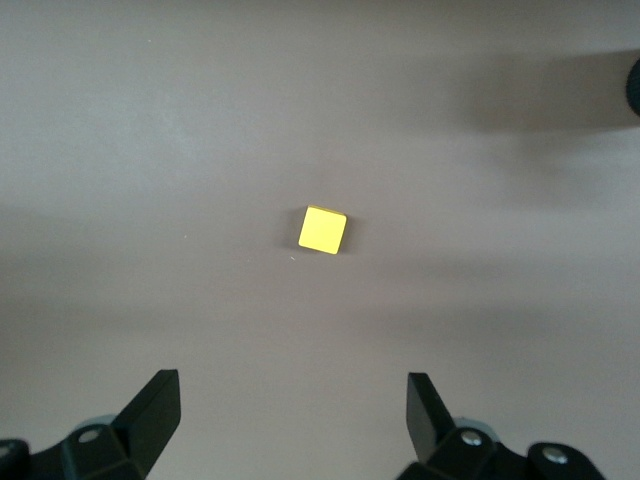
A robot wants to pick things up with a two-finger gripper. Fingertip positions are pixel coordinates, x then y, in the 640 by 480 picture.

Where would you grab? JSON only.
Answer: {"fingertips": [[296, 221], [348, 234]]}

